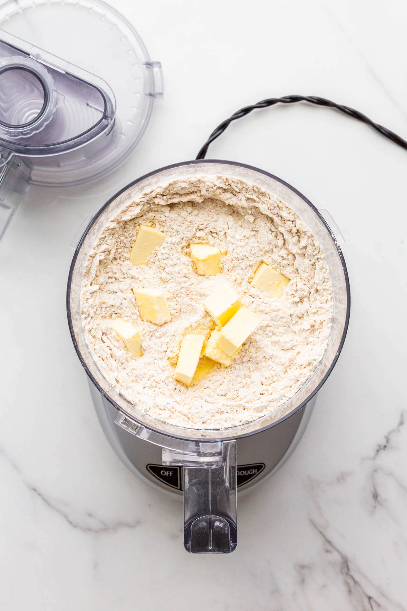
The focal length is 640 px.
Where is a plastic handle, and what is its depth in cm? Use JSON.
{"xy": [200, 486], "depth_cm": 41.6}
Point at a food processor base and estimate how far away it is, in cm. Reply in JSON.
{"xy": [171, 477], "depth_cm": 49.0}
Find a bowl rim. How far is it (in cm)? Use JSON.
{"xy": [208, 432], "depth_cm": 42.3}
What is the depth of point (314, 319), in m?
0.442
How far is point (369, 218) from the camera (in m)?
0.516
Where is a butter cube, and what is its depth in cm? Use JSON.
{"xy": [188, 358], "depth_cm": 43.5}
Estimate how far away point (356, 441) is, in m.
0.513
